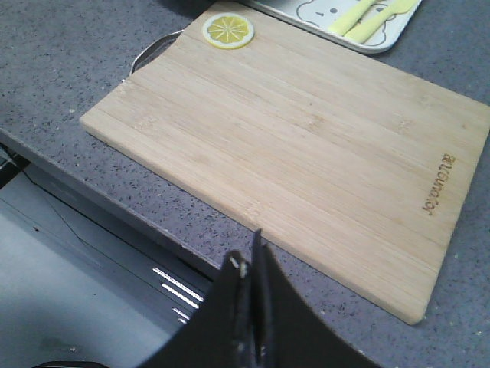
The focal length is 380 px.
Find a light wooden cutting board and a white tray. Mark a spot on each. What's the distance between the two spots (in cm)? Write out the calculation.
Light wooden cutting board: at (318, 145), depth ≈ 34.6 cm
White tray: at (311, 15), depth ≈ 47.3 cm
Gap across the image ≈ 17.2 cm
Depth gap = 47.3 - 34.6 = 12.7 cm
Total distance = sqrt(gap across the image^2 + depth gap^2) = sqrt(17.2^2 + 12.7^2) = 21.4 cm
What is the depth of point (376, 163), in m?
0.337
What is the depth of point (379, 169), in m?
0.334
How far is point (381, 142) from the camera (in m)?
0.351
